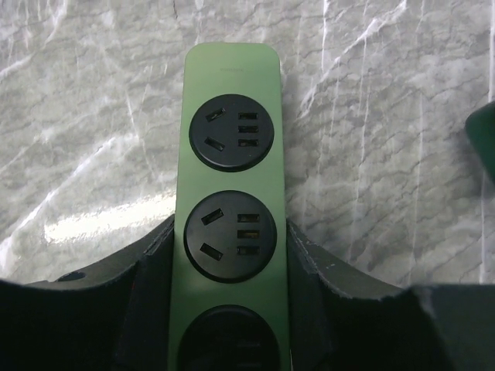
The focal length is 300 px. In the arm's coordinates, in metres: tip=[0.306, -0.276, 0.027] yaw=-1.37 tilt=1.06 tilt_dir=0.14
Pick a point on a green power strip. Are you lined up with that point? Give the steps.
Green power strip: at (233, 69)
Going straight down, the gripper lands at: (234, 223)
Error right in the picture ≈ -0.002 m
Error up in the picture ≈ 0.070 m
Picture right, in the arm's axes = (cos(yaw), sin(yaw)) = (cos(-1.37), sin(-1.37)) = (0.199, -0.980)
Picture up, in the arm's axes = (-sin(yaw), cos(yaw)) = (0.980, 0.199)
Move = error right · picture right + error up · picture up = -0.002 · (0.199, -0.980) + 0.070 · (0.980, 0.199) = (0.068, 0.016) m
Target = tip + move = (0.306, -0.276) + (0.068, 0.016) = (0.374, -0.260) m
Length of the move = √(0.068² + 0.016²) = 0.070 m
Lined up (within 0.02 m)? 0.070 ≥ 0.02, so no
